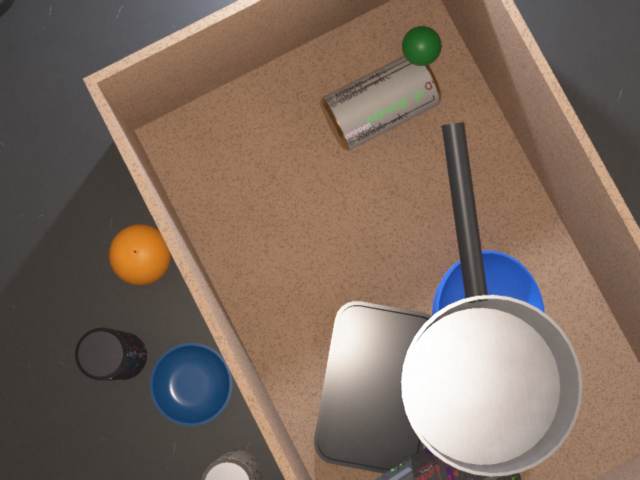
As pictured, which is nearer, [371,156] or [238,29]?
[238,29]

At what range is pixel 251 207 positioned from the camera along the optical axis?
4.335 ft

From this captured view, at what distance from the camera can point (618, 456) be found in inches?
50.61

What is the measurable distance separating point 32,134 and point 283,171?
290mm

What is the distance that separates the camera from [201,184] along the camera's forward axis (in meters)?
1.325

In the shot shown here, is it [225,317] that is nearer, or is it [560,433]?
[560,433]

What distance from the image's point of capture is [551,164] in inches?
48.83

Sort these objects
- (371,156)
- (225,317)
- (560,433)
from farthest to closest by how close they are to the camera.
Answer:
(371,156), (225,317), (560,433)

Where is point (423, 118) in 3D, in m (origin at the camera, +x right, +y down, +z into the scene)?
(0.118, -0.138, 1.331)

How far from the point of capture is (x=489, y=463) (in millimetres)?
1186

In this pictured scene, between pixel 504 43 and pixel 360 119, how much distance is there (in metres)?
0.178

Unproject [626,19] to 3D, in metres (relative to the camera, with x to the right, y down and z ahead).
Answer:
(0.352, -0.253, 1.345)

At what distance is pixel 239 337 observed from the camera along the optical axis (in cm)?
130.2

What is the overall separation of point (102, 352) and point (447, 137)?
0.403 m

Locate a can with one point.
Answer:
[380, 102]

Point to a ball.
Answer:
(421,46)

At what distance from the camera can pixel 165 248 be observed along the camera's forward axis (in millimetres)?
1274

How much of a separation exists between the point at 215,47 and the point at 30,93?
10.68 inches

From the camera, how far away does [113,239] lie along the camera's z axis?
50.50 inches
